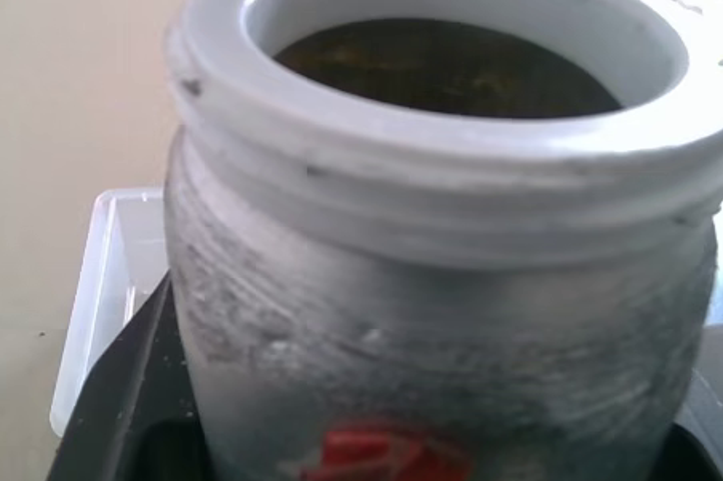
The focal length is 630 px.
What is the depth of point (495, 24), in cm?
6.5
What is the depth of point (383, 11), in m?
0.065
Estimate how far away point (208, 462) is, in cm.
6.4
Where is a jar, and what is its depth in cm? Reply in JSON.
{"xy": [551, 224], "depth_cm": 5.0}
